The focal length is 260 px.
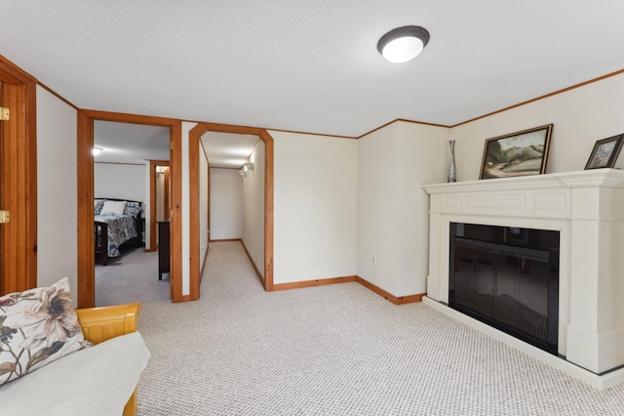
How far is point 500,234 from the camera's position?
2480 mm

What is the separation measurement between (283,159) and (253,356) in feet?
7.89

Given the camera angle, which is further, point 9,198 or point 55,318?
point 9,198

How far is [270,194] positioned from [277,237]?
597 mm

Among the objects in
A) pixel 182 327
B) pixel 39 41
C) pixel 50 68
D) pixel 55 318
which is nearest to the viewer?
pixel 55 318

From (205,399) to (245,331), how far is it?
0.86m

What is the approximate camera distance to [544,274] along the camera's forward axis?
7.03ft

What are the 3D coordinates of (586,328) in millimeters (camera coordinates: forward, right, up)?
(1839, 1926, -845)

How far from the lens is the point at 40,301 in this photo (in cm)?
132

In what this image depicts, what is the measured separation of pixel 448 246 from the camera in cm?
299

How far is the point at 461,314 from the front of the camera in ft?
8.84

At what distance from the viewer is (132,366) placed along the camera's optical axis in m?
1.33

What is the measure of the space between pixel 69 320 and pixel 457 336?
2.85 meters

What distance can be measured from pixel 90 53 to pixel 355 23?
1.74 m

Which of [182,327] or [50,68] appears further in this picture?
[182,327]

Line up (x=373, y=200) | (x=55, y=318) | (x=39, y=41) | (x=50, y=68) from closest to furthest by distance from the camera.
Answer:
1. (x=55, y=318)
2. (x=39, y=41)
3. (x=50, y=68)
4. (x=373, y=200)

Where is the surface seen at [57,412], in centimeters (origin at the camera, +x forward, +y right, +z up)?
(95, -92, -74)

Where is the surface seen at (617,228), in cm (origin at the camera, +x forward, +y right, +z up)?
(187, 218, -14)

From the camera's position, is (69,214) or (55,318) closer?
(55,318)

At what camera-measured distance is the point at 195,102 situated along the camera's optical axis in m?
2.57

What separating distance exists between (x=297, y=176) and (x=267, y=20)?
2.36 meters

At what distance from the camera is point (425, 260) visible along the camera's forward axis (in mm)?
3252

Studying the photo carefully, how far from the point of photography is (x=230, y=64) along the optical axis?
73.5 inches
